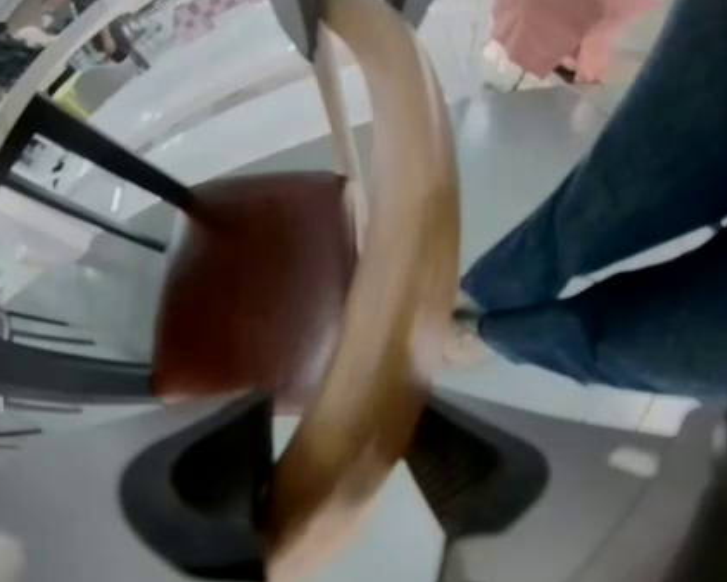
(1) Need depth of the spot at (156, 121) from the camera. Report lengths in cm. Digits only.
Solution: 62.5
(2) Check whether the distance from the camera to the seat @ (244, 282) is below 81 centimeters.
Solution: Yes.
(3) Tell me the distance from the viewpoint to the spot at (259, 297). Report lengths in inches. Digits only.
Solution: 13.4
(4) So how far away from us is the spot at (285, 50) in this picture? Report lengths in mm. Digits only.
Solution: 607
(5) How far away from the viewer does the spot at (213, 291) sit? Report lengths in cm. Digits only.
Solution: 35.2
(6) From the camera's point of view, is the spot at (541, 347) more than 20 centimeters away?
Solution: Yes.
